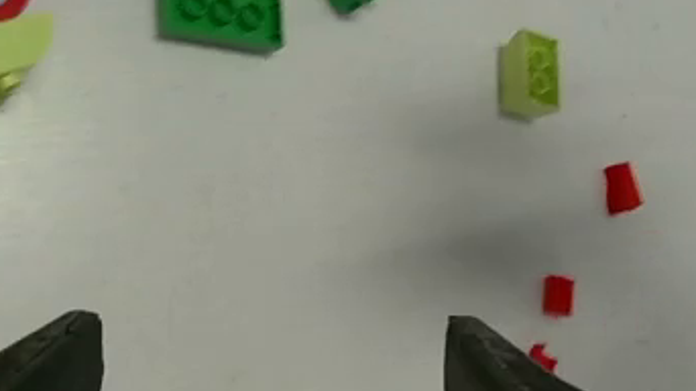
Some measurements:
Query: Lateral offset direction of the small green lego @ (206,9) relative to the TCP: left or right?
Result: Going by the photo, left.
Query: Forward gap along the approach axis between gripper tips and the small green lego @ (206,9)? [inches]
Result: Something like 9.6 inches.
